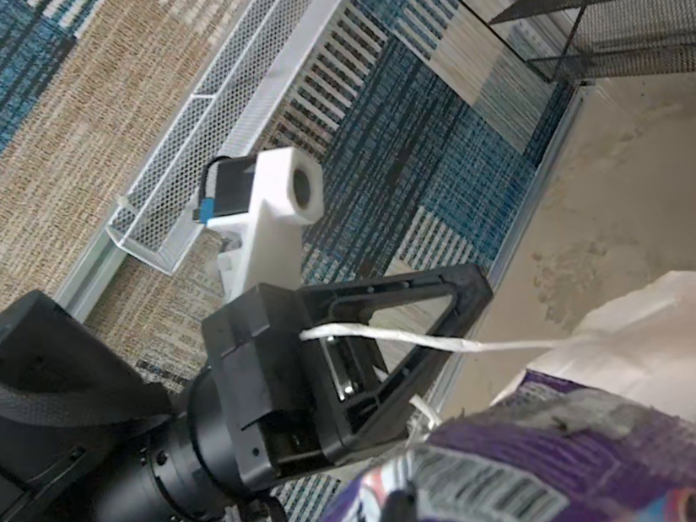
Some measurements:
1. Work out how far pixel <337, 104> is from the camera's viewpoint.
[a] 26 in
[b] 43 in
[a]
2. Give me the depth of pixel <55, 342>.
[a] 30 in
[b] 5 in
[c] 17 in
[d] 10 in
[d]
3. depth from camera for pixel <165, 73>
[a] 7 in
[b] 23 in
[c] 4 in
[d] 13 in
[b]
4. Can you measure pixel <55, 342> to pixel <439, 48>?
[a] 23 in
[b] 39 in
[a]
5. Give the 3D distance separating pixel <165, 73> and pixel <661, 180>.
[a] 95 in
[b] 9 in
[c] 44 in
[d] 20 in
[d]
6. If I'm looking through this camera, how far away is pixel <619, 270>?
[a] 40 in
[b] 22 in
[b]
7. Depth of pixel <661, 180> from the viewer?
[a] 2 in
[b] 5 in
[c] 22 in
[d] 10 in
[c]
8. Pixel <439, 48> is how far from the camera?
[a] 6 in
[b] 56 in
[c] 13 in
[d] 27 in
[d]
